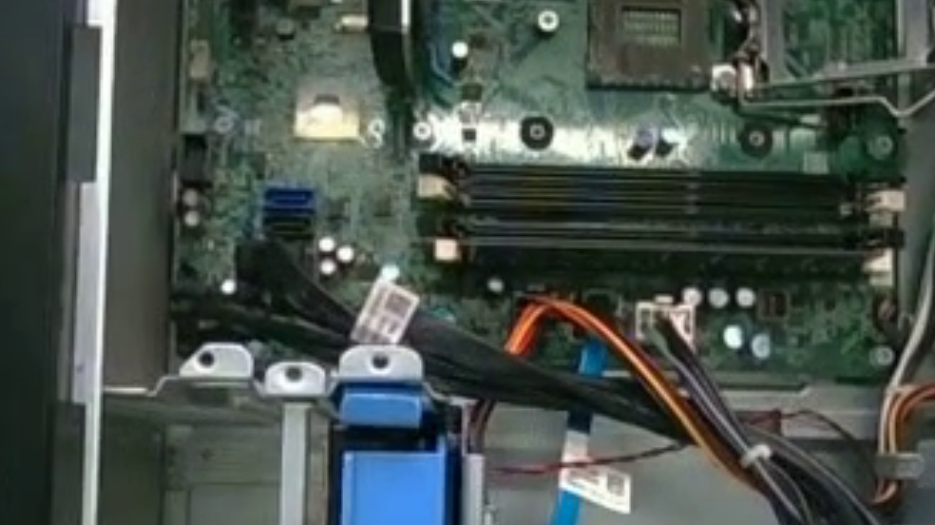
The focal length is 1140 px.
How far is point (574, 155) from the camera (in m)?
0.384
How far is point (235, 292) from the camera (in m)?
0.363
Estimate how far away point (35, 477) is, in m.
0.217
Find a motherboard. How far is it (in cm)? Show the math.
Location: (562, 12)
Opposite edges: (187, 20), (924, 54)
Apparent size = sqrt((924 - 187)^2 + (54 - 20)^2) = 738 px
Physical size: about 24.4 cm
Depth = focal length * physical size / apparent size = 1140 * 24.4 / 738 = 37.7 cm
